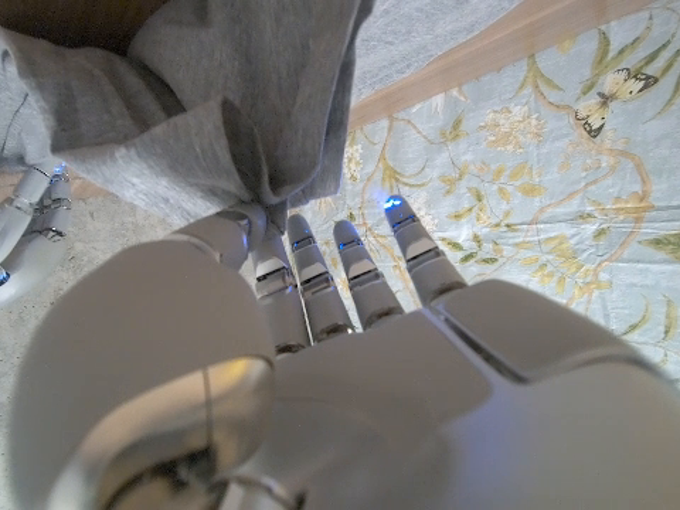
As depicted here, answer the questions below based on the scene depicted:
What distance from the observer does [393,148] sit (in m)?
0.706

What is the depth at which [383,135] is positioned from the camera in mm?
712

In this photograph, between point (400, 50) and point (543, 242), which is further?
point (543, 242)

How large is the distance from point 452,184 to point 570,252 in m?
0.217

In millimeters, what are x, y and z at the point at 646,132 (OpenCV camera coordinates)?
(411, -152, 483)

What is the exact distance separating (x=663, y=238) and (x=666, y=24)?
0.827 feet

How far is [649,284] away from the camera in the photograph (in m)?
0.518

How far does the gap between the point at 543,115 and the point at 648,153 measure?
13.8 centimetres

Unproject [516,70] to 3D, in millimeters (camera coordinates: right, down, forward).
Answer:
(279, -272, 550)

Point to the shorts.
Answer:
(262, 184)

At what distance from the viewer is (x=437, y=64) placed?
0.441 m

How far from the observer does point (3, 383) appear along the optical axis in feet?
1.765

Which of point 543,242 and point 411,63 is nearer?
point 411,63

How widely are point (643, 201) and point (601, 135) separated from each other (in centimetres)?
10.4

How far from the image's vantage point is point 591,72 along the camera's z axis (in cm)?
50.0

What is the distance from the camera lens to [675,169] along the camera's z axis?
47.6 cm

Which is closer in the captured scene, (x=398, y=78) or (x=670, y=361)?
(x=398, y=78)

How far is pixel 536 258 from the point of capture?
0.595 metres
